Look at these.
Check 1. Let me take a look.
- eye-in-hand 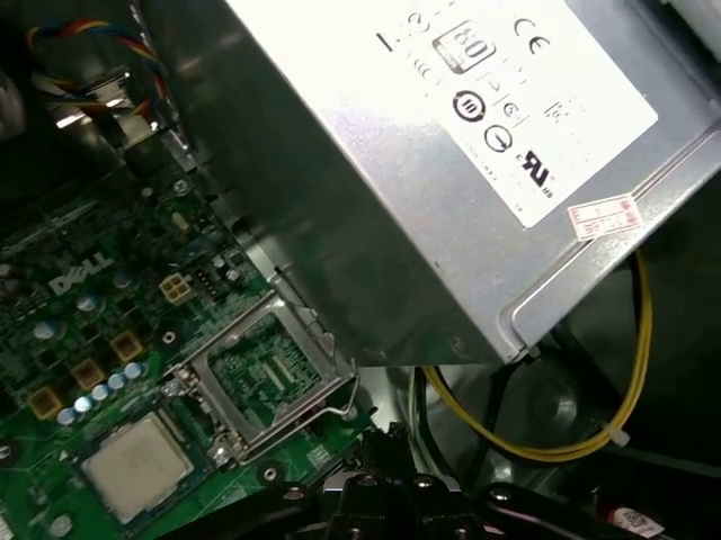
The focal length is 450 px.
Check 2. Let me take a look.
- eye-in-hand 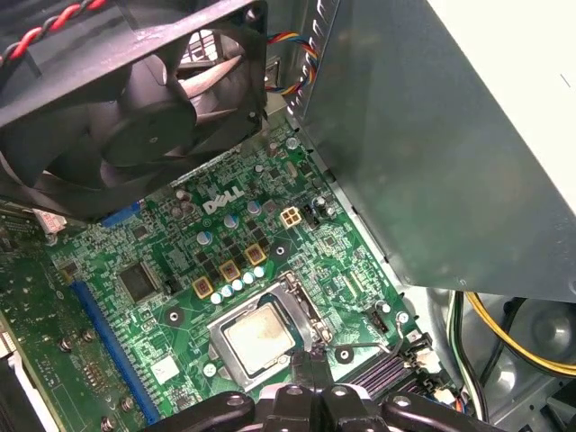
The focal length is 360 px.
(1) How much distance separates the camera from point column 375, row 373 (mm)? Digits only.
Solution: 216
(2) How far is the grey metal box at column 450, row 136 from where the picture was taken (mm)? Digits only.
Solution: 118
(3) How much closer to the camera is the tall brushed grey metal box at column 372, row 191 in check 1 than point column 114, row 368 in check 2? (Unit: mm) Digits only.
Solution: 114
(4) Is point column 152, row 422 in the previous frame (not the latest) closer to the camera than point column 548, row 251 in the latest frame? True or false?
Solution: False
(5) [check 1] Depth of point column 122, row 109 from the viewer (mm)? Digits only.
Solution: 168
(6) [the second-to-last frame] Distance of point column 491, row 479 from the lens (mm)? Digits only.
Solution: 223
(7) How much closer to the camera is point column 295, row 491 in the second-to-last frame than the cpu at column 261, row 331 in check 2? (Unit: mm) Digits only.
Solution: 107
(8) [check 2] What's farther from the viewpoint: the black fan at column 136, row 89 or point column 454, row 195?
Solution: point column 454, row 195
